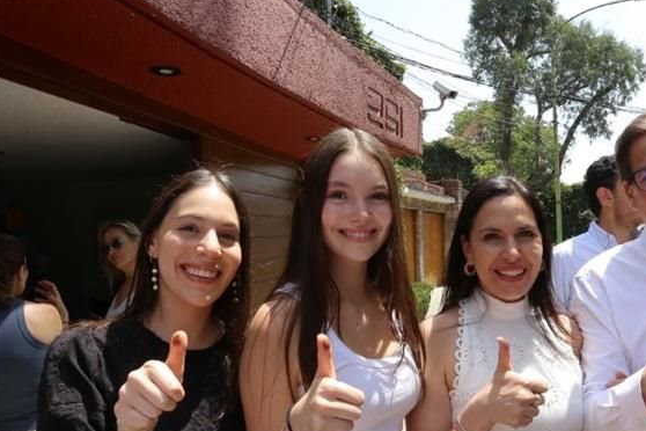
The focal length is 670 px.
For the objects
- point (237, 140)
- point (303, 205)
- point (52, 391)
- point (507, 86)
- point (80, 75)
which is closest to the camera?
point (52, 391)

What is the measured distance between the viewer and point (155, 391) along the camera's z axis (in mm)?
1414

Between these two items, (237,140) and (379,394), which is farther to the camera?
(237,140)

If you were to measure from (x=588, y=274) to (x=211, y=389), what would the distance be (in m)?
1.21

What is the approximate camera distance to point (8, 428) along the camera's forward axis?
10.9 feet

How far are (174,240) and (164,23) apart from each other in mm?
1679

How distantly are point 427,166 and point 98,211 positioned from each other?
833 inches

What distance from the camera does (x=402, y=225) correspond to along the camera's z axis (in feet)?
7.22

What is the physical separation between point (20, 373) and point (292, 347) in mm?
2199

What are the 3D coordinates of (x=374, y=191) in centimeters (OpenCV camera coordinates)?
(15, -7, 194)

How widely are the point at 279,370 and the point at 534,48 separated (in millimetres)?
37037

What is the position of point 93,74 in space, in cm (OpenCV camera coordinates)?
(-139, -85, 418)

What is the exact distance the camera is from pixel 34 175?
904 cm

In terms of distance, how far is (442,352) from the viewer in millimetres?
1980

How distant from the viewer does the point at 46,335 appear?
140 inches

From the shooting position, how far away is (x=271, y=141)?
6.58 m

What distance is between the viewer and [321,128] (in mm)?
6019

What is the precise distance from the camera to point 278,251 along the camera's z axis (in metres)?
7.18

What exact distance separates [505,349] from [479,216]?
1.82 feet

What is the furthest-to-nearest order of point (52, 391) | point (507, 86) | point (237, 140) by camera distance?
point (507, 86), point (237, 140), point (52, 391)

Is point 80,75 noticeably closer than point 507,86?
Yes

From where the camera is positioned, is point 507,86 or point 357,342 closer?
point 357,342

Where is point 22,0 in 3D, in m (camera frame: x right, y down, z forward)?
(-1.29, -0.92, 2.99)
